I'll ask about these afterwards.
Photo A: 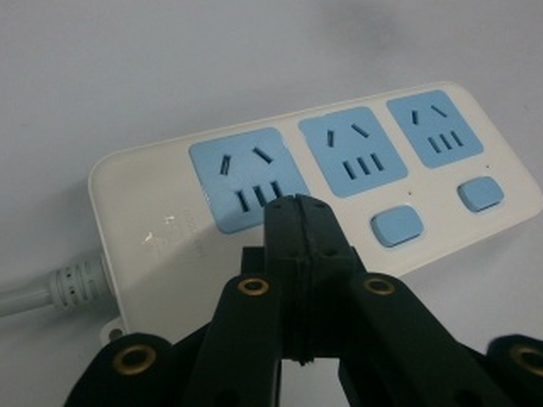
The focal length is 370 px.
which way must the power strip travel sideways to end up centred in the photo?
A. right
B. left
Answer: B
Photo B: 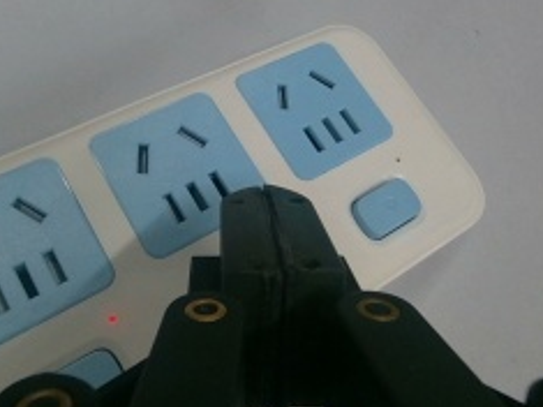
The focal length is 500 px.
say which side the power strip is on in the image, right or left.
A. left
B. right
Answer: A
